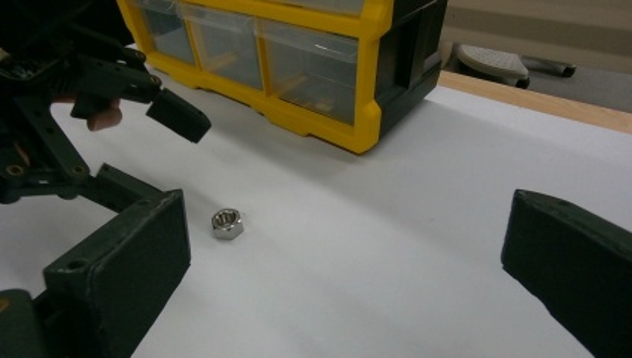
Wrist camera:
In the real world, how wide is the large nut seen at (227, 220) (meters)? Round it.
about 0.02 meters

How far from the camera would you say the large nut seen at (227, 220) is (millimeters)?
about 241 millimeters

